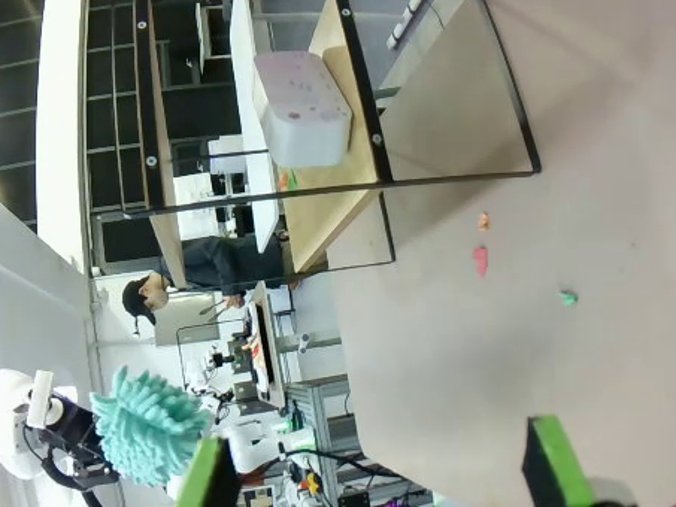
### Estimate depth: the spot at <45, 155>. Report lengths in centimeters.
approx. 473.2 cm

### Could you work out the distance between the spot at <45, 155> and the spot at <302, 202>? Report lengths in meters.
approx. 4.986 m

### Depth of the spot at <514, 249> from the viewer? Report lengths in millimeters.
approx. 529 mm

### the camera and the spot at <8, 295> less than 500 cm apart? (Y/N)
Y

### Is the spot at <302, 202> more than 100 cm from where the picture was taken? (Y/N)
N

